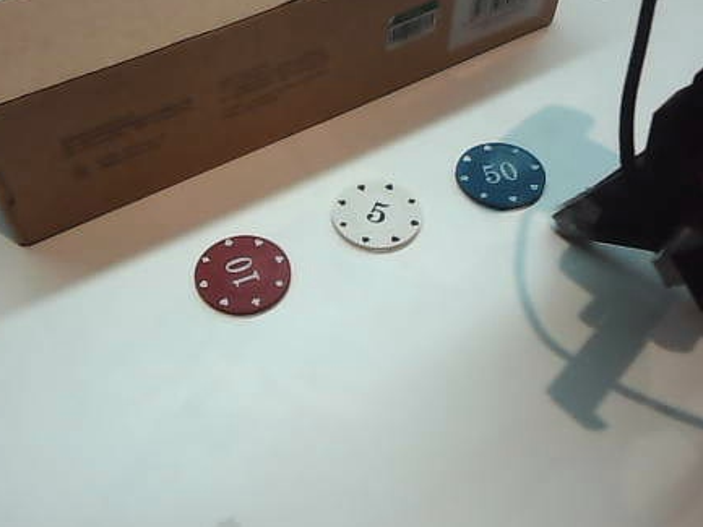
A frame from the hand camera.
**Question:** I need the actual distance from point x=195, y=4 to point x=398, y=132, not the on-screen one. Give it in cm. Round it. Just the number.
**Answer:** 11

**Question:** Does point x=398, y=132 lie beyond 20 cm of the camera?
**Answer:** yes

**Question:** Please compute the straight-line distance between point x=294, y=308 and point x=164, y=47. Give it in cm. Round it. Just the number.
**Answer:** 11

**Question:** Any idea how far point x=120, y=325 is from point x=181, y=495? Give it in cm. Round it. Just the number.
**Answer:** 7

